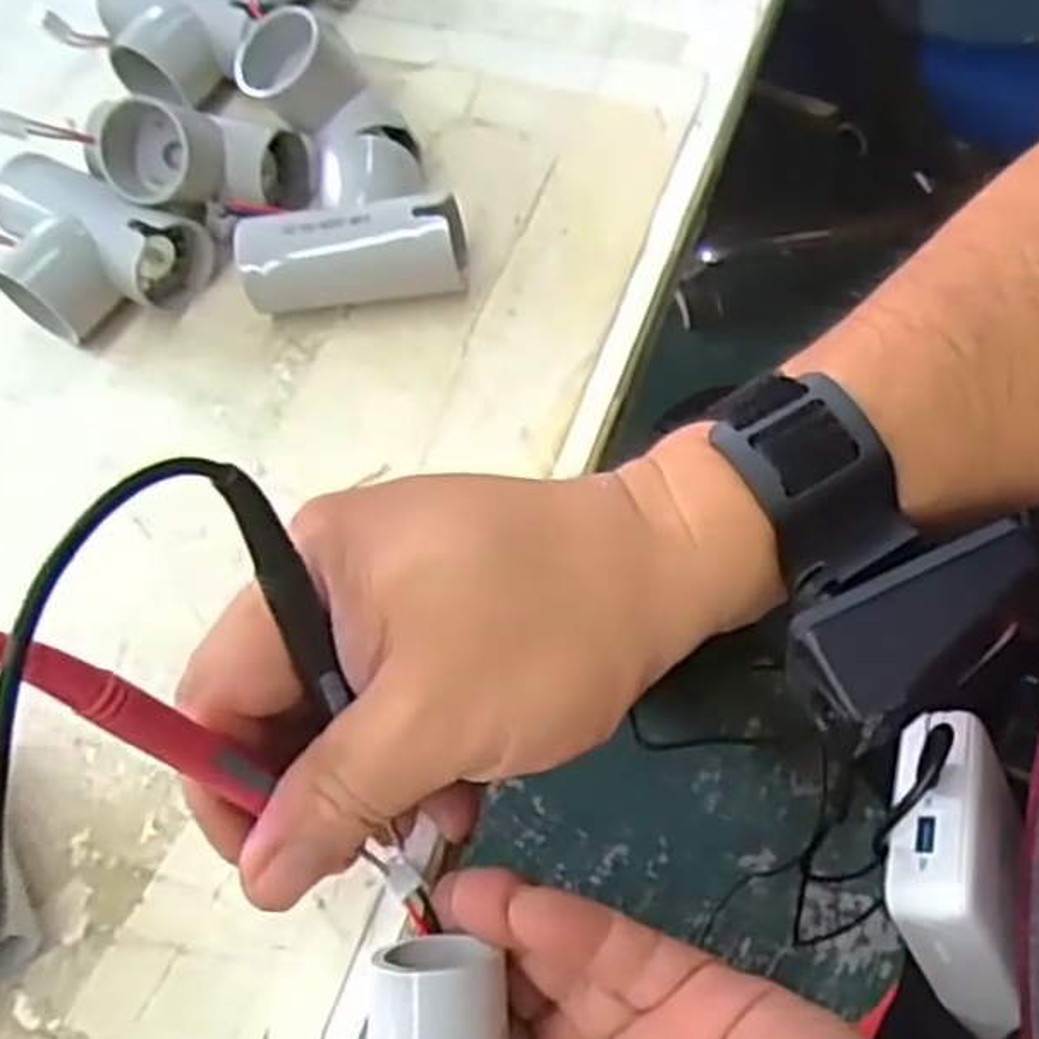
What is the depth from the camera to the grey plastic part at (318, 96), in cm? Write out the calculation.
Edge pixels: (264, 15), (386, 201)
Physical size parallel to the image plane ≈ 8.1 cm
Apparent size = √((386 − 264)² + (201 − 15)²) = 222 px
Focal length ≈ 1050 px
Distance from the camera = focal length × physical size ÷ apparent size = 1050 × 8.1 ÷ 222 = 38.3 cm
